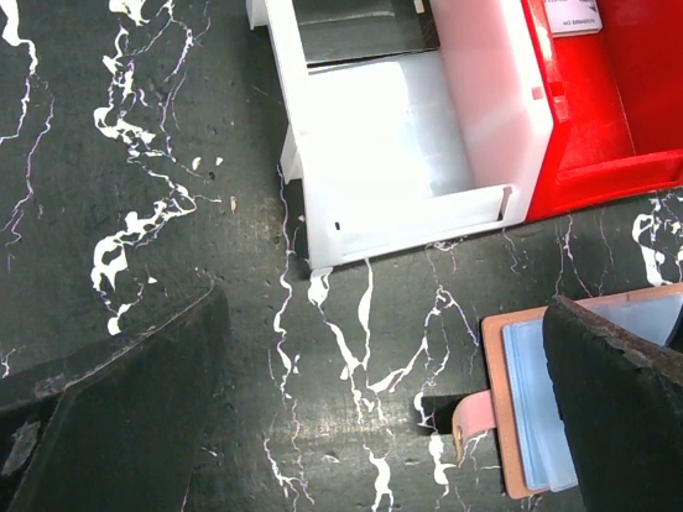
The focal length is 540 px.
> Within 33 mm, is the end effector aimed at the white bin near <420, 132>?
no
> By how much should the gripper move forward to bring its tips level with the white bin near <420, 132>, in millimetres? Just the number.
168
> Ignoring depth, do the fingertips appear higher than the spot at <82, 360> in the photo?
yes
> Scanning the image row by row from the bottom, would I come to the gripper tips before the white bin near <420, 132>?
yes
